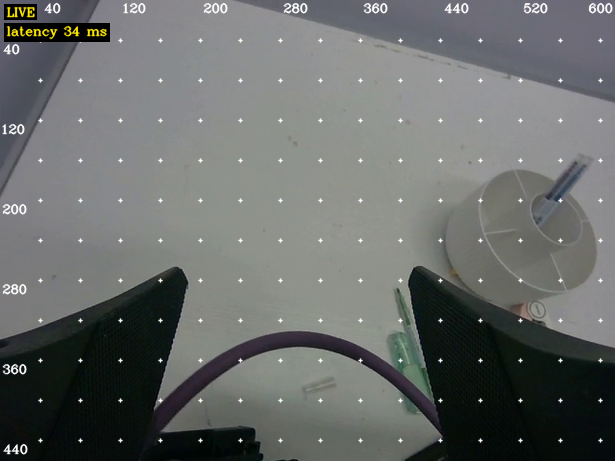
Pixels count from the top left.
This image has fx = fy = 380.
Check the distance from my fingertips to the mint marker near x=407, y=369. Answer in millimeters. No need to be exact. Approx. 306mm
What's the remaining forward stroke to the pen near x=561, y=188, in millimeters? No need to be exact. Approx. 211mm
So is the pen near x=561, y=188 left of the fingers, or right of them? Right
